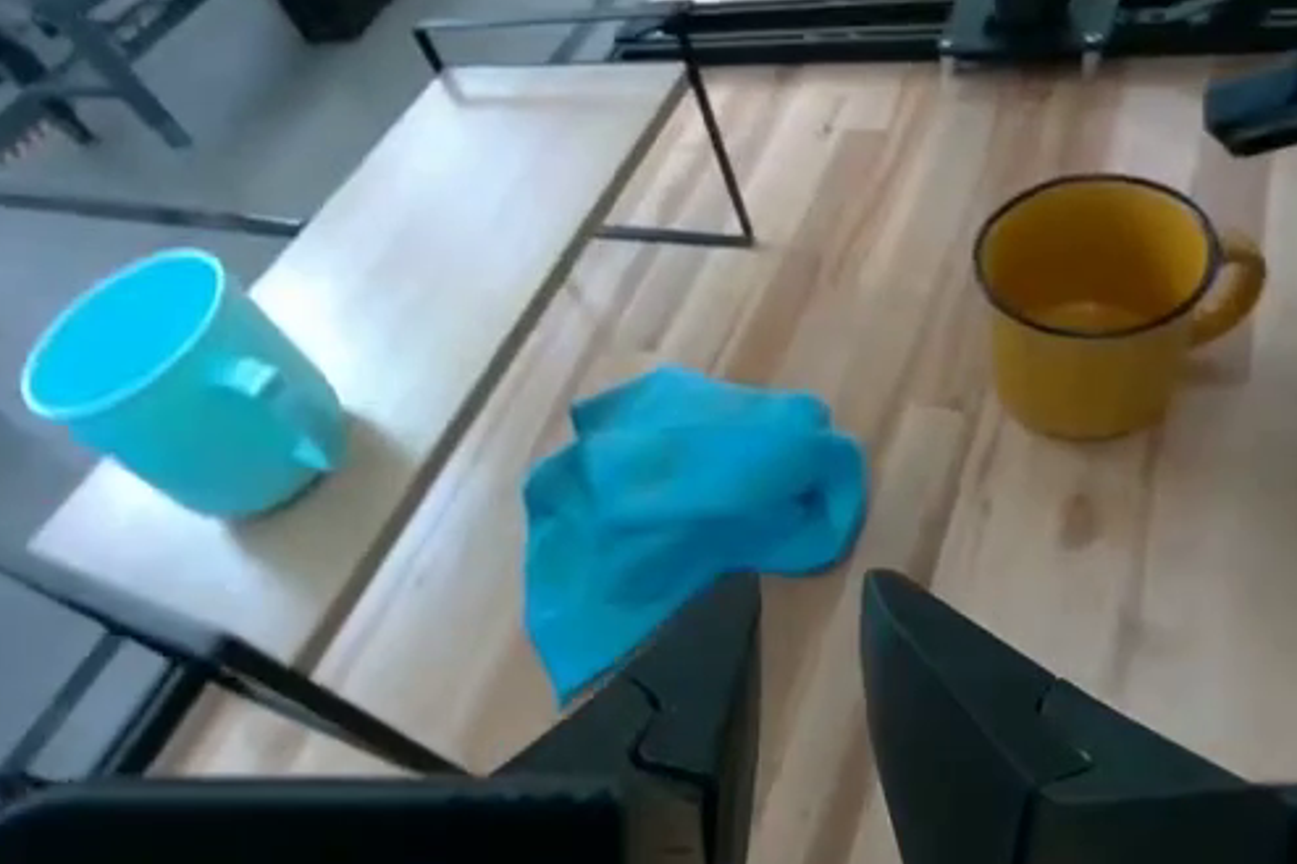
If the robot picked up the blue-teal cloth @ column 702, row 484, it would carry it to the small teal mug @ column 177, row 382 by moving it to the left in the frame.
the depth move for the amber-yellow mug @ column 1122, row 284 to reach the small teal mug @ column 177, row 382, relative to the camera, is closer
With the blue-teal cloth @ column 702, row 484 as the reference, the amber-yellow mug @ column 1122, row 284 lies to the right in the picture.
the depth move for the small teal mug @ column 177, row 382 to reach the blue-teal cloth @ column 702, row 484, relative to the camera, is farther
Sliding the amber-yellow mug @ column 1122, row 284 over to the blue-teal cloth @ column 702, row 484 would move it in the image in this vertical direction: down.
